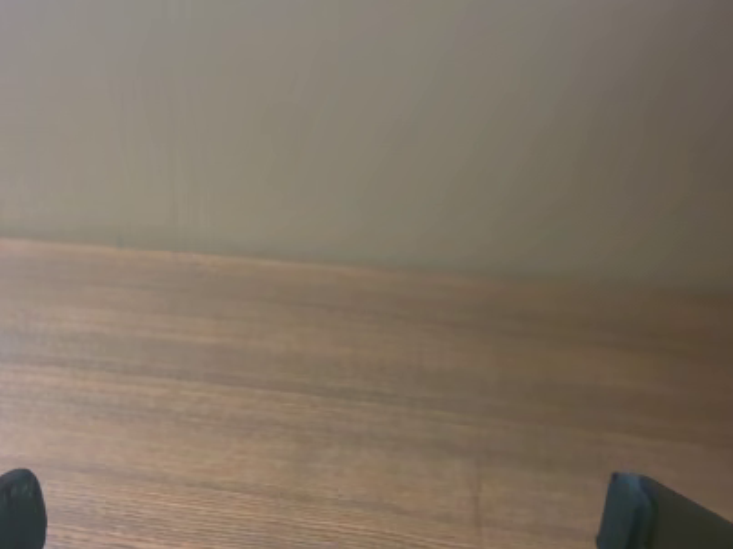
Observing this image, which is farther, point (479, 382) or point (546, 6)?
point (546, 6)

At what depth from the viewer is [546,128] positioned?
59.0cm

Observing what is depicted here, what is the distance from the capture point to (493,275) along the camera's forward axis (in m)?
0.65

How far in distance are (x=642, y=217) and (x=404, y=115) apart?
0.877 ft

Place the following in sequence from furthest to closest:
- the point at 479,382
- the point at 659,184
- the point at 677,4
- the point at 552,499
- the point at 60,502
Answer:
the point at 659,184
the point at 677,4
the point at 479,382
the point at 552,499
the point at 60,502

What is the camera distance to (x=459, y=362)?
479mm

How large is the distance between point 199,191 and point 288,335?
222 mm

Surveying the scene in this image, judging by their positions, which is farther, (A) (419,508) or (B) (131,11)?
(B) (131,11)

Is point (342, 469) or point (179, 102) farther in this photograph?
point (179, 102)

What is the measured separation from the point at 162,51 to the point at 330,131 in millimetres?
181

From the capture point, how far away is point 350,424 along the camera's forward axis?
1.305ft

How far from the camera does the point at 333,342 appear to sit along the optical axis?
1.618 ft

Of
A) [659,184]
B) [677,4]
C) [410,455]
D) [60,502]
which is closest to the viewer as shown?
[60,502]

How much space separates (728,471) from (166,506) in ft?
1.15

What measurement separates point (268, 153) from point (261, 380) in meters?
0.27

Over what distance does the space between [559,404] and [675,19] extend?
0.37 m

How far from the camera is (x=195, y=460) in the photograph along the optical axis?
0.35 m

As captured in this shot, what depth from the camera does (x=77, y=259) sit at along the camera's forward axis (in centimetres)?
60.2

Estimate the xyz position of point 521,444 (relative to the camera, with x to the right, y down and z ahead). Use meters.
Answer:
(0.101, 0.112, 0.393)

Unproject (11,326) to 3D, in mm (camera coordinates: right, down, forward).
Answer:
(-297, 43, 474)

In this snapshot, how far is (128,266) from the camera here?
59.7cm

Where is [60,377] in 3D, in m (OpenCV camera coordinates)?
(-0.224, 0.075, 0.417)

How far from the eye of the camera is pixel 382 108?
587 millimetres
